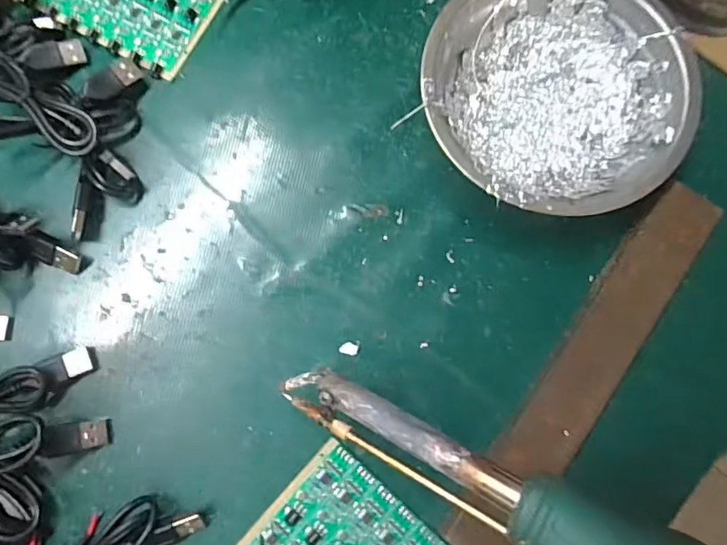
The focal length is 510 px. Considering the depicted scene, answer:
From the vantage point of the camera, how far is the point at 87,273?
0.26 metres

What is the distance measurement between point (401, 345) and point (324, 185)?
0.09 meters

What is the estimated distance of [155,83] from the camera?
0.27 metres

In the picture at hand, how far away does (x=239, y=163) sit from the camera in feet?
0.90

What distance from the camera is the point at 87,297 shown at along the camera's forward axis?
0.25 metres

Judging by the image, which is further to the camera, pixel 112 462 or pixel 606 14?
pixel 606 14

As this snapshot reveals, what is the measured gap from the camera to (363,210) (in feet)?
0.89

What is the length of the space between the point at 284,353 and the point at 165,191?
0.11 metres

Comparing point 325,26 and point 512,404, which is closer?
point 512,404

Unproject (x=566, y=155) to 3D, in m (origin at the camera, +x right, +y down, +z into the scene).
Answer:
(0.104, -0.061, 0.274)

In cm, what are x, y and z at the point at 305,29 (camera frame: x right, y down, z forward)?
(-3.3, -13.7, 28.4)

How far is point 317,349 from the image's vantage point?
0.26m

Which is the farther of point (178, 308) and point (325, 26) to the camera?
point (325, 26)

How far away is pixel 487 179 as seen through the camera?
0.24 metres

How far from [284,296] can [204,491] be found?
0.10 m

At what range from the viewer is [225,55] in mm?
279

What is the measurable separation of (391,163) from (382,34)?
0.248 feet

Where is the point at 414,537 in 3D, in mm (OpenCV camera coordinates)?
(24, 127, 250)

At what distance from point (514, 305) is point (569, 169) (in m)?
0.07

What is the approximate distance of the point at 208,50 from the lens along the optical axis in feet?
0.91

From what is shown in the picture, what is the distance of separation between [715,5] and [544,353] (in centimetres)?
20.1
